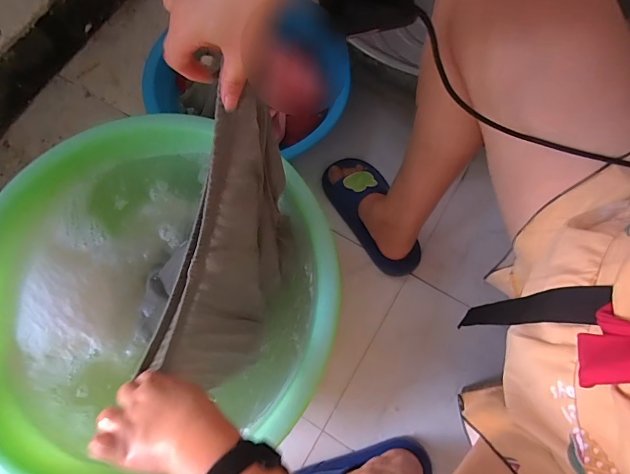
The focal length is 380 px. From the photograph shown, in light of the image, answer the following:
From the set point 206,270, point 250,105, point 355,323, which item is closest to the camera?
point 250,105

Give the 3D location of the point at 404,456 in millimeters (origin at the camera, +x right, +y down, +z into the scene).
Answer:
(131, 321, 562)

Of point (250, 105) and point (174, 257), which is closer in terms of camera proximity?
point (250, 105)

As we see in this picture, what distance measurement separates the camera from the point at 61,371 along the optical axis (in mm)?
501

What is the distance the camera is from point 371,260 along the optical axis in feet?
2.264

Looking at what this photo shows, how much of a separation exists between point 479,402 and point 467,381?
0.260 meters

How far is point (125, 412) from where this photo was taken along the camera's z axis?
33.9 centimetres

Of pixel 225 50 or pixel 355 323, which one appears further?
pixel 355 323

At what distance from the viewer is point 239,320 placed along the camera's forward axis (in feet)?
1.601

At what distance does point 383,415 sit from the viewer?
24.63 inches

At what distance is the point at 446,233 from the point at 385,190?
0.535 feet

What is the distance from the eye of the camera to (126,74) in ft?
2.694

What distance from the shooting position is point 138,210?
0.568 meters

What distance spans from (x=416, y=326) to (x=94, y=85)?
0.836 m

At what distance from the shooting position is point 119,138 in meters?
0.563

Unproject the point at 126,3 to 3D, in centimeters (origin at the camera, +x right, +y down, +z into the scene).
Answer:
(-44.6, -55.1, 90.9)

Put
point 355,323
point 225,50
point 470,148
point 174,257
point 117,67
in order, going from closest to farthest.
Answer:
point 225,50
point 470,148
point 174,257
point 355,323
point 117,67

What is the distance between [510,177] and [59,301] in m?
0.578

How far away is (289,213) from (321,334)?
167 millimetres

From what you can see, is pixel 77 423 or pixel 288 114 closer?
pixel 77 423

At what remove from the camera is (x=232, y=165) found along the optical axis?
0.373 metres

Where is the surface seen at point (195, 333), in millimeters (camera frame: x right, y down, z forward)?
(-134, 108, 430)

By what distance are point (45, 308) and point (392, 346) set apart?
0.525m
